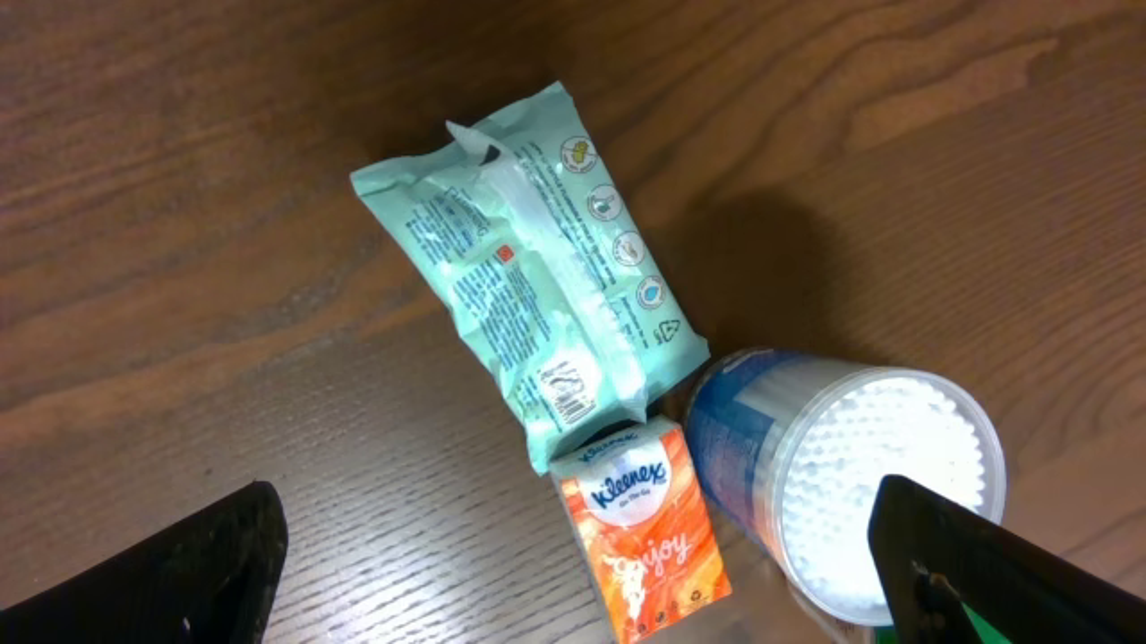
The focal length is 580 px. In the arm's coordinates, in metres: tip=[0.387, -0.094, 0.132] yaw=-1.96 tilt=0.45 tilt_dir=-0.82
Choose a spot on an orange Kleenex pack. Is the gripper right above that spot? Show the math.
Orange Kleenex pack: pixel (627, 476)
Spot straight below the gripper: (502, 406)
Offset right in the picture ≈ 0.045 m
Offset up in the picture ≈ -0.026 m
Picture right, in the arm's axes = (cos(yaw), sin(yaw)) = (cos(-1.96), sin(-1.96)) = (-0.379, -0.925)
Picture up, in the arm's axes = (-sin(yaw), cos(yaw)) = (0.925, -0.379)
Move = offset right · picture right + offset up · picture up = 0.045 · (-0.379, -0.925) + (-0.026) · (0.925, -0.379) = (-0.041, -0.032) m
Goal = tip + move = (0.387, -0.094) + (-0.041, -0.032) = (0.346, -0.126) m
Length of the move = √((-0.041)² + (-0.032)²) = 0.052 m
Lined up (within 0.02 m)? 0.052 ≥ 0.02, so no
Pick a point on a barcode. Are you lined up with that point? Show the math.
Barcode: pixel (563, 383)
Spot straight below the gripper: (502, 406)
Offset right in the picture ≈ 0.023 m
Offset up in the picture ≈ 0.008 m
Picture right, in the arm's axes = (cos(yaw), sin(yaw)) = (cos(-1.96), sin(-1.96)) = (-0.379, -0.925)
Picture up, in the arm's axes = (-sin(yaw), cos(yaw)) = (0.925, -0.379)
Move = offset right · picture right + offset up · picture up = 0.023 · (-0.379, -0.925) + 0.008 · (0.925, -0.379) = (-0.001, -0.024) m
Goal = tip + move = (0.387, -0.094) + (-0.001, -0.024) = (0.386, -0.118) m
Length of the move = √((-0.001)² + (-0.024)²) = 0.024 m
Lined up (within 0.02 m)? 0.024 ≥ 0.02, so no
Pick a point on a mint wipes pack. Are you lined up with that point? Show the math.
Mint wipes pack: pixel (498, 208)
Spot straight below the gripper: (502, 406)
Offset right in the picture ≈ -0.002 m
Offset up in the picture ≈ 0.071 m
Picture right, in the arm's axes = (cos(yaw), sin(yaw)) = (cos(-1.96), sin(-1.96)) = (-0.379, -0.925)
Picture up, in the arm's axes = (-sin(yaw), cos(yaw)) = (0.925, -0.379)
Move = offset right · picture right + offset up · picture up = -0.002 · (-0.379, -0.925) + 0.071 · (0.925, -0.379) = (0.066, -0.025) m
Goal = tip + move = (0.387, -0.094) + (0.066, -0.025) = (0.453, -0.119) m
Length of the move = √(0.066² + (-0.025)²) = 0.071 m
Lined up (within 0.02 m)? 0.071 ≥ 0.02, so no
